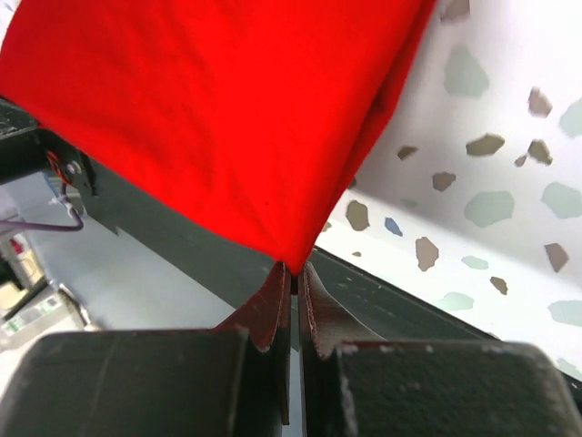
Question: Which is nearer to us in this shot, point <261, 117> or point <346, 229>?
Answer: point <261, 117>

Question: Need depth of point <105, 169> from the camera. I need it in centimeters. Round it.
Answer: 35

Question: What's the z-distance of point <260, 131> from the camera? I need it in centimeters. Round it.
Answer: 17

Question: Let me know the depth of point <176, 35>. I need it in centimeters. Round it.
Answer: 17

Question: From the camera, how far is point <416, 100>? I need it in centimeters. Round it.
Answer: 15

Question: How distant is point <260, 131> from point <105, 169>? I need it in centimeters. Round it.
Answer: 25

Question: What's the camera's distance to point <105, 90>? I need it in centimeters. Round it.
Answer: 19

